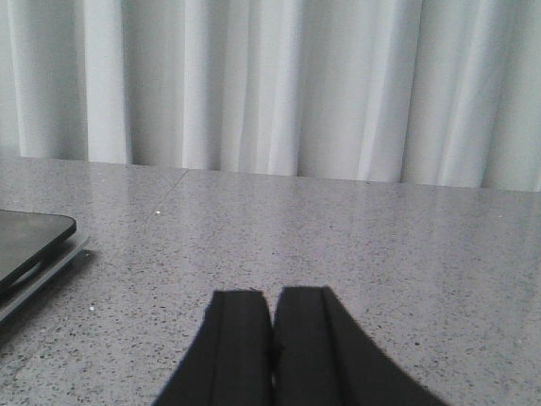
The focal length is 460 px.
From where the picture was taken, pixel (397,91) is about 68.6 cm away.
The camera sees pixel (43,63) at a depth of 69.3 cm.
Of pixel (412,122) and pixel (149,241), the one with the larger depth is pixel (412,122).
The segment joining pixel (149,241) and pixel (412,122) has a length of 46.1 cm.
